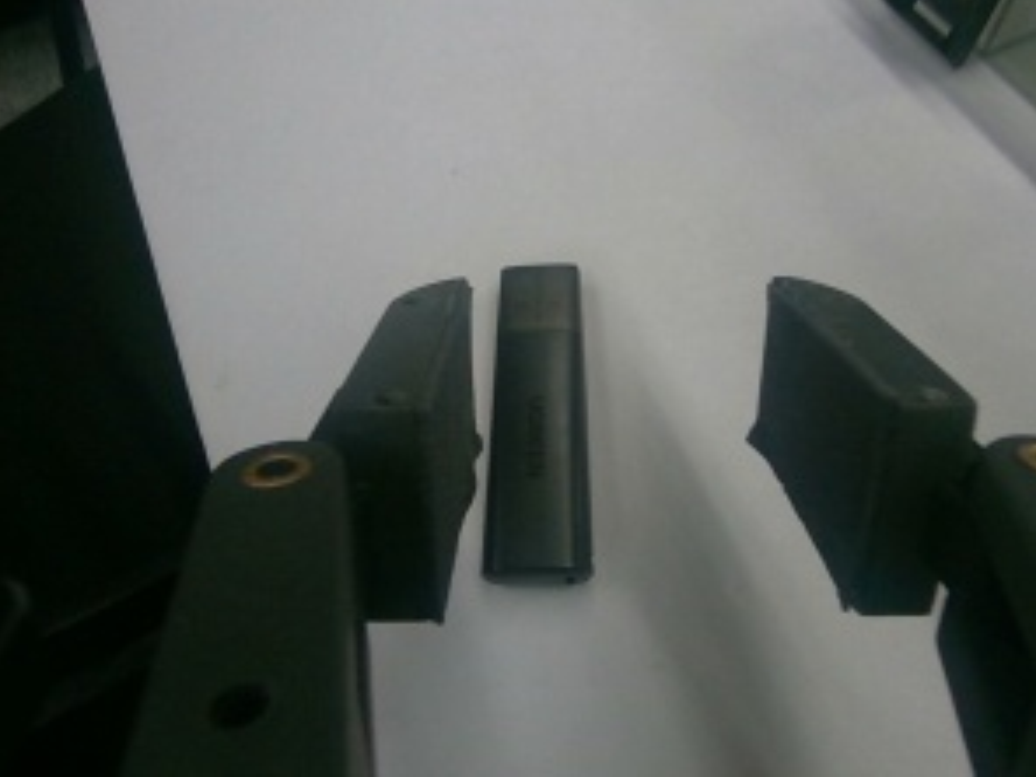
(1) Any idea how wide the dark USB stick is?
Solution: 1.7 centimeters or so.
(2) For this image, determine the depth of the dark USB stick.
Solution: 12.6 centimeters or so.
